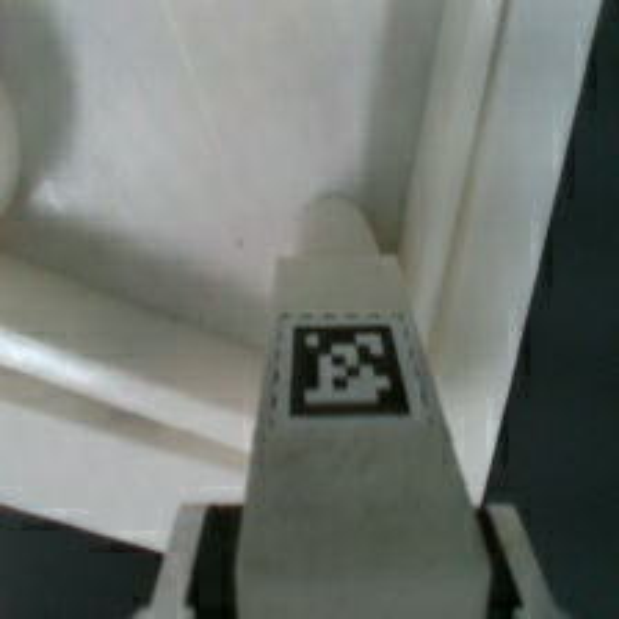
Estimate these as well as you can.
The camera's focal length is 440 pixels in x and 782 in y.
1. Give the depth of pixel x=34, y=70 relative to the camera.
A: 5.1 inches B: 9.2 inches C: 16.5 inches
A
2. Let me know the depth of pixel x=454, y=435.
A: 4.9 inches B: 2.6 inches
A
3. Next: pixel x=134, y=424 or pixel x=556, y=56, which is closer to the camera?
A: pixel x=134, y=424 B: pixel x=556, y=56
B
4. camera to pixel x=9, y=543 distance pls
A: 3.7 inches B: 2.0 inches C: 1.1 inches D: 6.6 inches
D
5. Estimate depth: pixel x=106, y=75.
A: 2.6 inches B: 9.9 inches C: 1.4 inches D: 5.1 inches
D
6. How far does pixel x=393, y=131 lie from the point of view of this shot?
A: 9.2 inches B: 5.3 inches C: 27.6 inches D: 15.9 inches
B
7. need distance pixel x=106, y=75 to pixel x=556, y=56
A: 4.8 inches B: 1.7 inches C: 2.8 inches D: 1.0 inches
A
